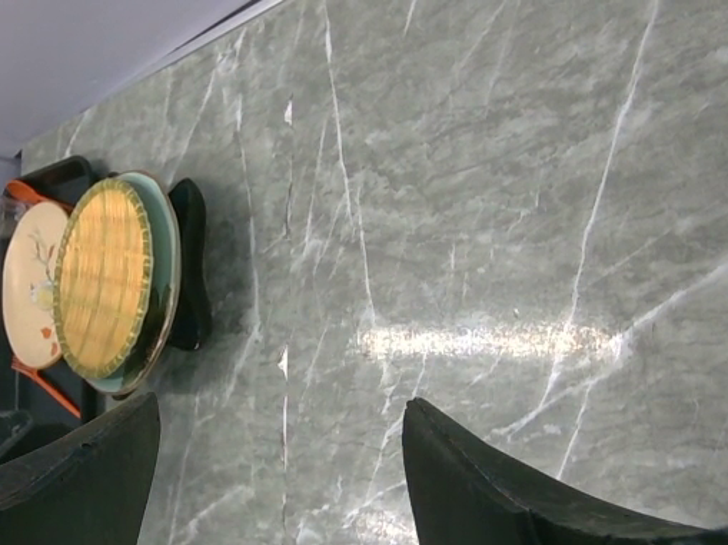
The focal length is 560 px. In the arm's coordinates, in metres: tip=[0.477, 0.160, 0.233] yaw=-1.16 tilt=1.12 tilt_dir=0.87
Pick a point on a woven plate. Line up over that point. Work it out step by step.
Woven plate: pixel (103, 275)
Spot straight below the gripper: (555, 393)
Error right in the picture ≈ -0.375 m
Error up in the picture ≈ 0.103 m
Picture right, in the arm's axes = (cos(yaw), sin(yaw)) = (cos(-1.16), sin(-1.16)) = (0.399, -0.917)
Picture up, in the arm's axes = (-sin(yaw), cos(yaw)) = (0.917, 0.399)
Move = error right · picture right + error up · picture up = -0.375 · (0.399, -0.917) + 0.103 · (0.917, 0.399) = (-0.055, 0.385) m
Goal = tip + move = (0.477, 0.160) + (-0.055, 0.385) = (0.422, 0.545) m
Distance to move = √((-0.055)² + 0.385²) = 0.389 m
Lined up before moving (within 0.02 m)? 0.389 ≥ 0.02, so no
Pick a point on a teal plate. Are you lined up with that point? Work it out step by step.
Teal plate: pixel (129, 378)
Spot straight below the gripper: (555, 393)
Error right in the picture ≈ -0.313 m
Error up in the picture ≈ 0.008 m
Picture right, in the arm's axes = (cos(yaw), sin(yaw)) = (cos(-1.16), sin(-1.16)) = (0.399, -0.917)
Picture up, in the arm's axes = (-sin(yaw), cos(yaw)) = (0.917, 0.399)
Move = error right · picture right + error up · picture up = -0.313 · (0.399, -0.917) + 0.008 · (0.917, 0.399) = (-0.118, 0.290) m
Goal = tip + move = (0.477, 0.160) + (-0.118, 0.290) = (0.359, 0.450) m
Distance to move = √((-0.118)² + 0.290²) = 0.313 m
Lined up (within 0.02 m)? 0.313 ≥ 0.02, so no
